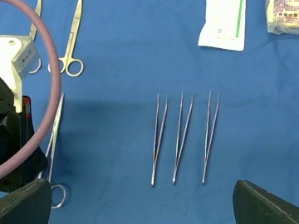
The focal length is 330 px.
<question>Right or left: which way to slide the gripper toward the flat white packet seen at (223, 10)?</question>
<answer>right</answer>
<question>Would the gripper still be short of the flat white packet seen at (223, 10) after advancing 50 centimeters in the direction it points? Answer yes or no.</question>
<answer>no</answer>
